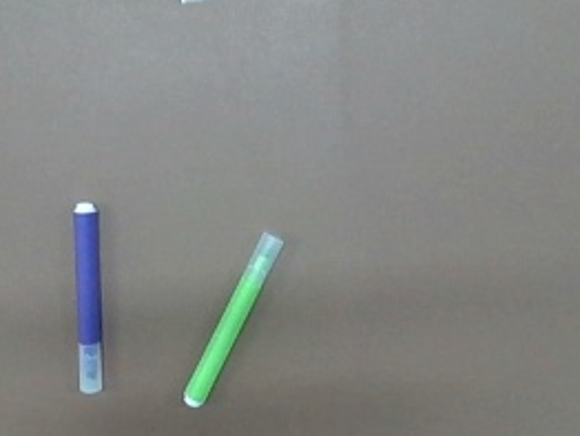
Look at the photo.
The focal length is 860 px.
[request] how far away is the dark blue pen near 89,297 from the camera in this shot
I need it in cm.
[reply] Approximately 57.4 centimeters.
[request] How far does the camera sit from the spot at pixel 441,339? I need it in cm.
[reply] About 60.1 centimeters from the camera.
[request] If you stretched a string from the dark blue pen near 89,297 straight to the green pen near 235,322, how long would it be? I need it in cm.
[reply] That's roughly 10.1 centimeters.
[request] How far apart are the spot at pixel 293,419 and the spot at pixel 253,399 in real space, point to point? I need it in cm.
[reply] I get 3.2 centimeters.
